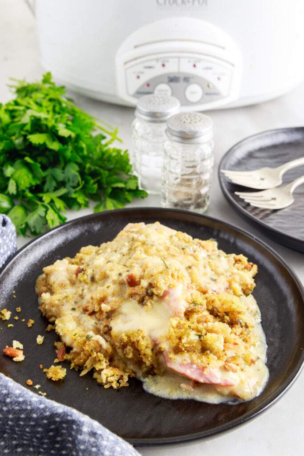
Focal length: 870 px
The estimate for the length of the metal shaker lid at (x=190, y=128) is 4 cm.
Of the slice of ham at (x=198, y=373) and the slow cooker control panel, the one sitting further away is the slow cooker control panel.
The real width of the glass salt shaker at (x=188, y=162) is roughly 5 cm.
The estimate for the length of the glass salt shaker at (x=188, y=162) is 9 cm.
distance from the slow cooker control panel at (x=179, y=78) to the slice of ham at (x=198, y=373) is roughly 42 cm
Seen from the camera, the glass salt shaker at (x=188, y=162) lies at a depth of 83 cm.
